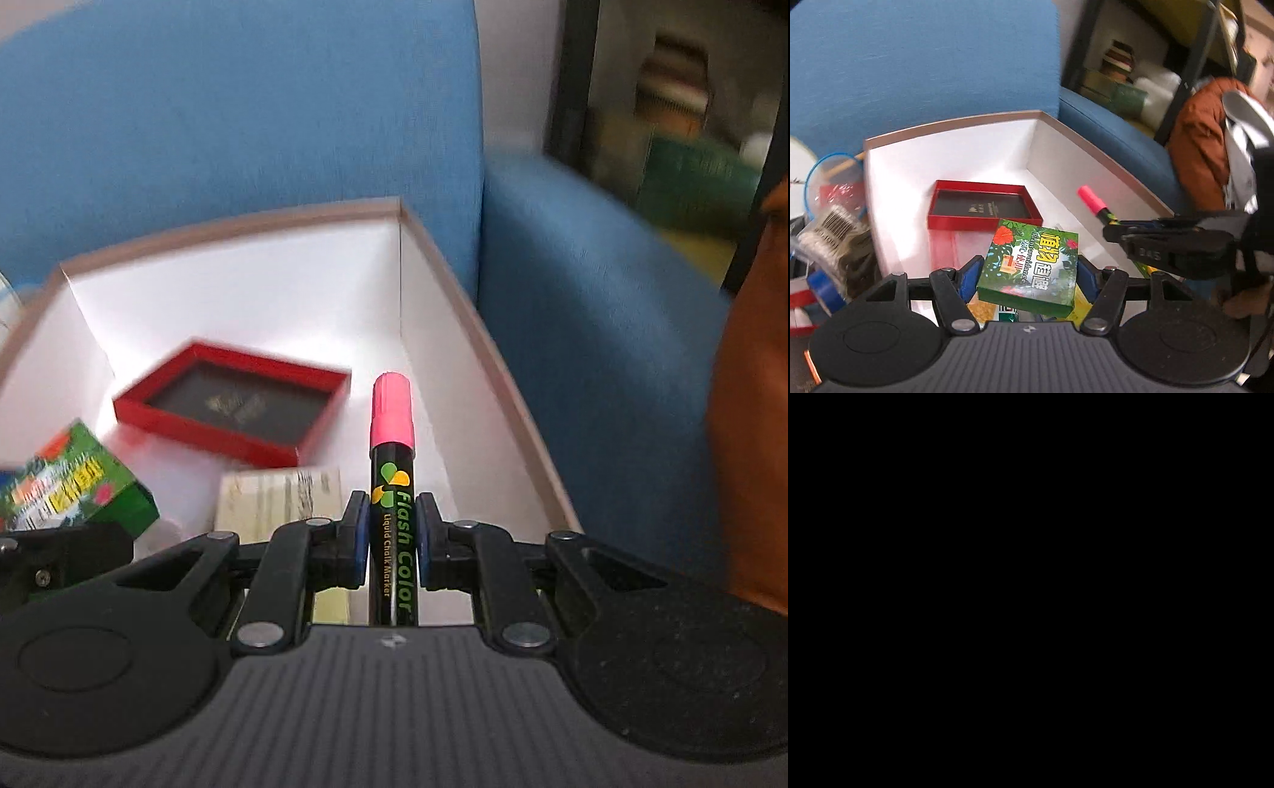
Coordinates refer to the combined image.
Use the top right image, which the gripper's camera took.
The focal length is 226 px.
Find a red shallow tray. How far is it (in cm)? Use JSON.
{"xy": [984, 206], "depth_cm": 30.2}
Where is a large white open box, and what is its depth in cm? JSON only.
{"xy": [959, 157], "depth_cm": 30.6}
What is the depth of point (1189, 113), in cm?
25.4
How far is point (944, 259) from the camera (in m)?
0.21
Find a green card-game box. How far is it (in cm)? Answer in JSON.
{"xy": [1029, 266], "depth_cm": 13.3}
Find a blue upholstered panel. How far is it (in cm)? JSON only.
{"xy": [911, 60], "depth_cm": 21.4}
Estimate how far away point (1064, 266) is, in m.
0.14
